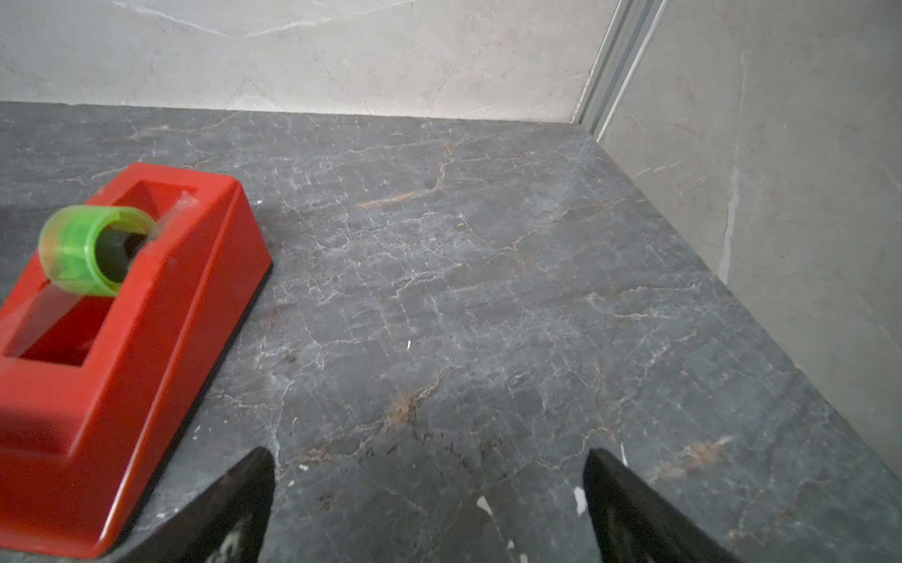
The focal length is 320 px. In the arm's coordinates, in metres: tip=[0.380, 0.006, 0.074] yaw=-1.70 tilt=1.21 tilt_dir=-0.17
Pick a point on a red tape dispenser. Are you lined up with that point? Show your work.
Red tape dispenser: at (129, 300)
Going straight down, the gripper lands at: (414, 505)
Gap right in the picture: about -0.118 m
Gap up in the picture: about 0.054 m
Picture right, in the arm's axes = (cos(yaw), sin(yaw)) = (cos(-1.70), sin(-1.70)) = (-0.129, -0.992)
Picture up, in the arm's axes = (-sin(yaw), cos(yaw)) = (0.992, -0.129)
Move = gap right * picture right + gap up * picture up = -0.118 * (-0.129, -0.992) + 0.054 * (0.992, -0.129) = (0.069, 0.110) m
New position = tip + move = (0.380, 0.006) + (0.069, 0.110) = (0.449, 0.116) m
Length of the move = sqrt(0.069^2 + 0.110^2) = 0.130 m
Lined up (within 0.02 m)? 0.130 >= 0.02, so no
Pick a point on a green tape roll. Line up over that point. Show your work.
Green tape roll: at (80, 225)
Going straight down, the gripper lands at: (414, 505)
Gap right in the picture: about -0.142 m
Gap up in the picture: about 0.076 m
Picture right, in the arm's axes = (cos(yaw), sin(yaw)) = (cos(-1.70), sin(-1.70)) = (-0.129, -0.992)
Picture up, in the arm's axes = (-sin(yaw), cos(yaw)) = (0.992, -0.129)
Move = gap right * picture right + gap up * picture up = -0.142 * (-0.129, -0.992) + 0.076 * (0.992, -0.129) = (0.094, 0.131) m
New position = tip + move = (0.380, 0.006) + (0.094, 0.131) = (0.474, 0.137) m
Length of the move = sqrt(0.094^2 + 0.131^2) = 0.161 m
Lined up to begin with (within 0.02 m)? 0.161 >= 0.02, so no
